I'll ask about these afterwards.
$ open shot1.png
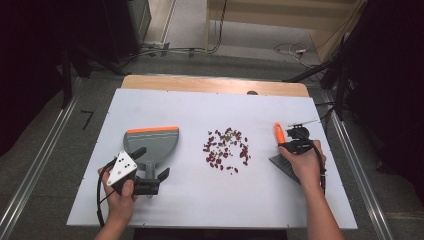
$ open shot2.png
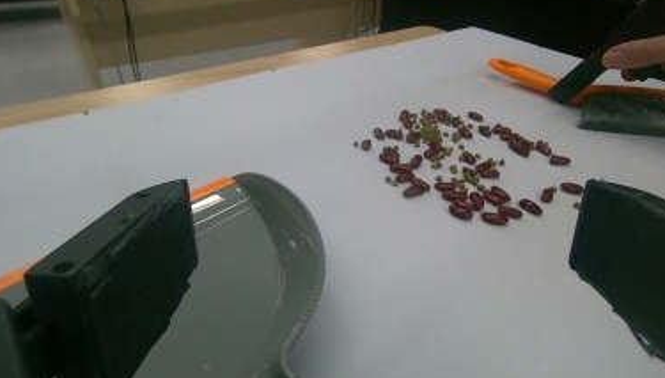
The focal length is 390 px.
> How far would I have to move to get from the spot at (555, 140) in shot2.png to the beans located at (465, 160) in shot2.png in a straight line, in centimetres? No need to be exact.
Approx. 10 centimetres
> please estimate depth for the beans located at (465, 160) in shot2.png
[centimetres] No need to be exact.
Approx. 31 centimetres
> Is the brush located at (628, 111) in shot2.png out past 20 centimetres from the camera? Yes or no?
Yes
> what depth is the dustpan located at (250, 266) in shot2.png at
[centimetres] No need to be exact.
Approx. 22 centimetres
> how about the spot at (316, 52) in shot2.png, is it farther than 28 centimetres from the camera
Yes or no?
Yes
